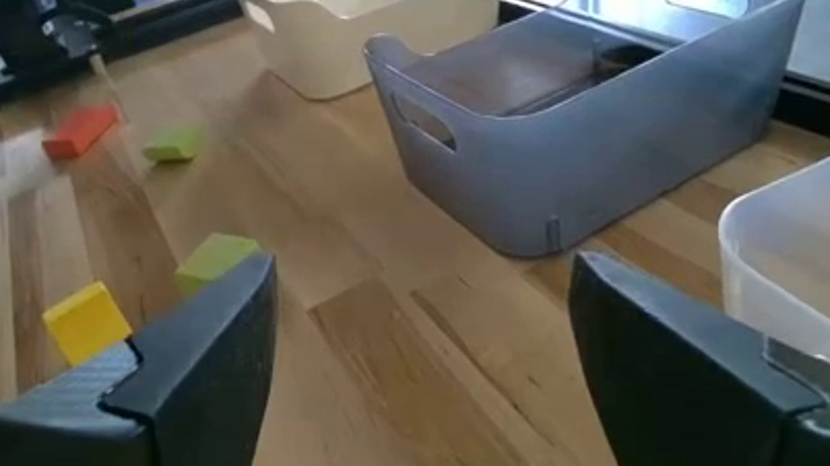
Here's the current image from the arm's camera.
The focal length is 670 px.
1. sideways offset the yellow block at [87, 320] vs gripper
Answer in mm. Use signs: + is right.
-140
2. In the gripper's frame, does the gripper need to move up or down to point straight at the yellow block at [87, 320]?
down
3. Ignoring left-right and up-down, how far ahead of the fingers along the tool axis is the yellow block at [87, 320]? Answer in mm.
166
